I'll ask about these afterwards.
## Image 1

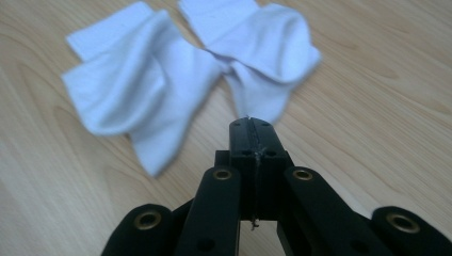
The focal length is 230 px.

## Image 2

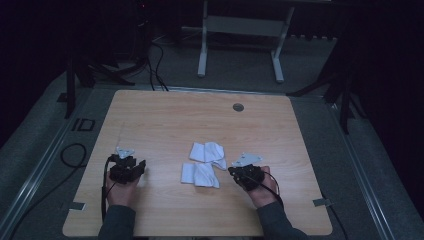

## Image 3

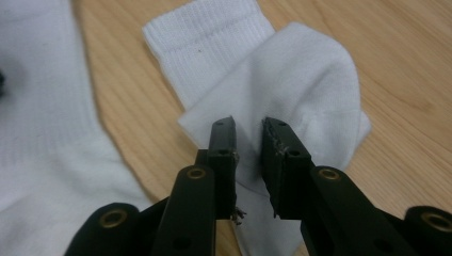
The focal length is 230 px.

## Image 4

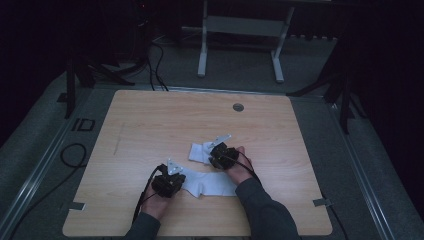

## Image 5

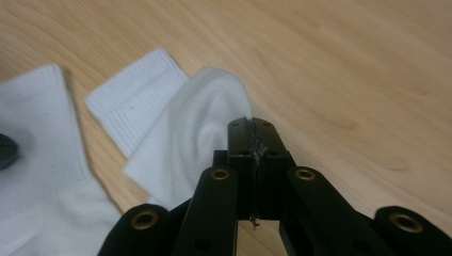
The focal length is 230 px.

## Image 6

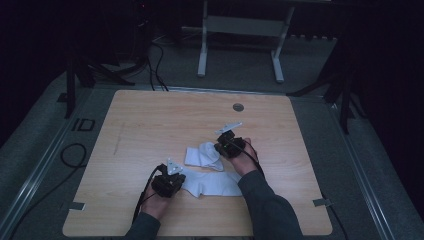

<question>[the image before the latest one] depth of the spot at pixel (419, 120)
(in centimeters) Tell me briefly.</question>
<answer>About 16.9 centimeters from the camera.</answer>
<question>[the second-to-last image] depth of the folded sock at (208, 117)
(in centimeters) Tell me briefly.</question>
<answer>14.2 centimeters.</answer>
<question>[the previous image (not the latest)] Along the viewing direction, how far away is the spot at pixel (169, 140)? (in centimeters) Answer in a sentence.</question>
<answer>That's 15.0 centimeters.</answer>
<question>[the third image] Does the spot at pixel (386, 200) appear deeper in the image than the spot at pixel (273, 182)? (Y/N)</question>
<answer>Y</answer>
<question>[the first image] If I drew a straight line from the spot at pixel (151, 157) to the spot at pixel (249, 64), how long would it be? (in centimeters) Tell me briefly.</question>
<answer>Roughly 8.9 centimeters in a straight line.</answer>
